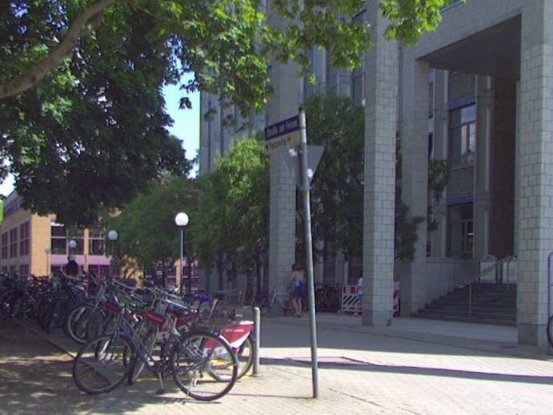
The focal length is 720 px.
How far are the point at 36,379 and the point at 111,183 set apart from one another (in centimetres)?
1028

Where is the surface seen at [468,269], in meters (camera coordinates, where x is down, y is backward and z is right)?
(2.23, -27.59, 7.03)

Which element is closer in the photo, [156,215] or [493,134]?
[493,134]

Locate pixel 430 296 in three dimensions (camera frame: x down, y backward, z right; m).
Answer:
(3.13, -26.70, 5.49)

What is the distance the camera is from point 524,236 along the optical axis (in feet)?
48.7

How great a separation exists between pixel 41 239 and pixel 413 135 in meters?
56.8

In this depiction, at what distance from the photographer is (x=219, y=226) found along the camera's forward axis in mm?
32104

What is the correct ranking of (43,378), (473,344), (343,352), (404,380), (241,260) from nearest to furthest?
(43,378)
(404,380)
(343,352)
(473,344)
(241,260)

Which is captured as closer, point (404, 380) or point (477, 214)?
point (404, 380)

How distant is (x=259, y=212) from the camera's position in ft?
105

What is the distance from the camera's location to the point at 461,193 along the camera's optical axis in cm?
3361

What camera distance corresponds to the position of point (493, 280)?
27.7 m

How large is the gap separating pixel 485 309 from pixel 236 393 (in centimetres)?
1808

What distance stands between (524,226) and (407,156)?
12424 millimetres

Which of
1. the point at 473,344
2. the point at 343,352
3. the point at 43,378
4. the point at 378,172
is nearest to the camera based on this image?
the point at 43,378

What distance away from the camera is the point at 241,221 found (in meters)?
32.0

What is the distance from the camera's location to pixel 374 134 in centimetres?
1957

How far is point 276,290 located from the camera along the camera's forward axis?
2390 centimetres

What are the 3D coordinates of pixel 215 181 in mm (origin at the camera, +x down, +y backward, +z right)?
(-1138, -33411, -2868)

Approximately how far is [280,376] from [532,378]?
3518 millimetres

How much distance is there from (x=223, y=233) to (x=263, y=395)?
26.1 metres

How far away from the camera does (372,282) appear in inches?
757

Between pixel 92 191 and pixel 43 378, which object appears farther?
pixel 92 191
